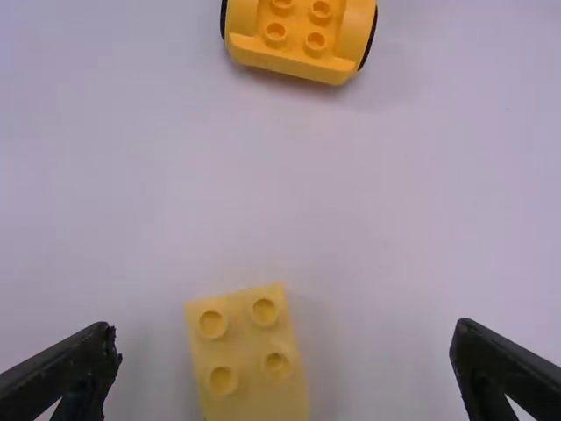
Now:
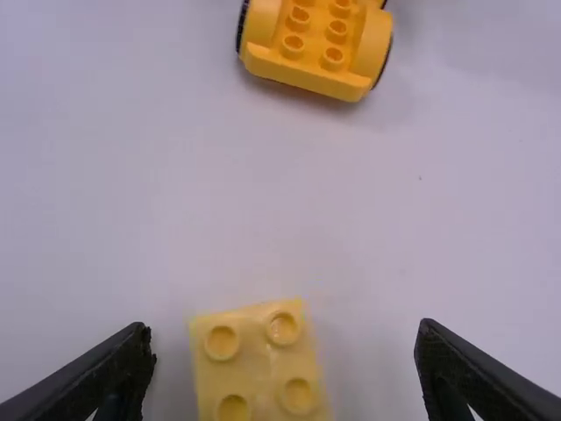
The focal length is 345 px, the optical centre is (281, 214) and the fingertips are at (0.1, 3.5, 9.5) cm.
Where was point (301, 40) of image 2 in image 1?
[283, 27]
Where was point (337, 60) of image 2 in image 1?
[320, 45]
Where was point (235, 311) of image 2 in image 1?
[223, 298]
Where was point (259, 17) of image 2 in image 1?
[240, 4]
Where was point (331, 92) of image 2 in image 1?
[318, 77]
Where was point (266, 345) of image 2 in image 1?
[250, 326]
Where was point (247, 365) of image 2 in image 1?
[233, 343]
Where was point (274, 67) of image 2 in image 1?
[259, 57]
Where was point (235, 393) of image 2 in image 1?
[223, 365]
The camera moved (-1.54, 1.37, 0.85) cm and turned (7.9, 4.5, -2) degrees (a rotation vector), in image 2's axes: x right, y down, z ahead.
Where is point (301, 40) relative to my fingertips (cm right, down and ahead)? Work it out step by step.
In image 1: (283, 27)
Lens distortion: small
Corrected for the turn = (283, 27) rotated by (-7.9, -4.5, 2) degrees = (262, 84)
Parallax in y = 84 − 40 = 44 px
Pixels from centre = 84 − 214 = -130 px
Depth = (focal length × move down − pixels from centre × move ahead) ÷ parallax = (345 × 1.37 − (-130) × 0.85) ÷ 44 = (472.65 − (-110.5)) ÷ 44 = 583.15 ÷ 44 = 13.3 cm
Right of the camera = (x − centre x) × depth ÷ focal length = (301 − 281) × 13.3 ÷ 345 = 0.8 cm
Down from the camera = (y − centre y) × depth ÷ focal length = (40 − 214) × 13.3 ÷ 345 = -6.7 cm
From the fingertips = (right, down, depth) − fingertips = (0.8, -6.7, 13.3) − (0.1, 3.5, 9.5) = (0.7, -10.2, 3.8) cm
Between the fingers? no
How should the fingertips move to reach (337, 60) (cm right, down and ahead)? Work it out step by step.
In image 1: (320, 45)
Lens distortion: small
Corrected for the turn = (320, 45) rotated by (-7.9, -4.5, 2) degrees = (296, 102)
Parallax in y = 102 − 60 = 42 px
Pixels from centre = 102 − 214 = -112 px
Depth = (focal length × move down − pixels from centre × move ahead) ÷ parallax = (345 × 1.37 − (-112) × 0.85) ÷ 42 = (472.65 − (-95.2)) ÷ 42 = 567.85 ÷ 42 = 13.5 cm
Right of the camera = (x − centre x) × depth ÷ focal length = (337 − 281) × 13.5 ÷ 345 = 2.2 cm
Down from the camera = (y − centre y) × depth ÷ focal length = (60 − 214) × 13.5 ÷ 345 = -6.0 cm
From the fingertips = (right, down, depth) − fingertips = (2.2, -6.0, 13.5) − (0.1, 3.5, 9.5) = (2.1, -9.5, 4.0) cm
Between the fingers? no
